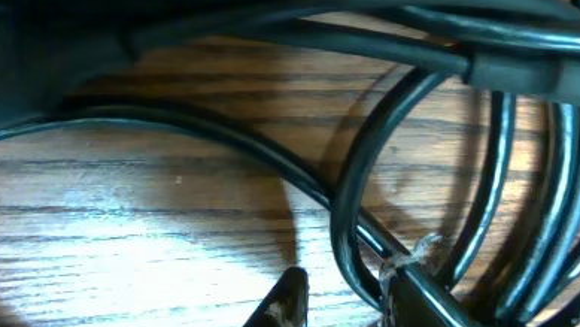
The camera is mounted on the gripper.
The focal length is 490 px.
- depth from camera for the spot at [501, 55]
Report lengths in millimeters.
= 65
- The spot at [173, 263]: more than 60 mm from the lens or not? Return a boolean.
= True
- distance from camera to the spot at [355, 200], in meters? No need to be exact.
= 0.09
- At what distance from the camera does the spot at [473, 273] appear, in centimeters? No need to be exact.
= 11
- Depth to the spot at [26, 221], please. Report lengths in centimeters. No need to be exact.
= 9
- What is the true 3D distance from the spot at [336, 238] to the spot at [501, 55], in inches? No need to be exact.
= 2
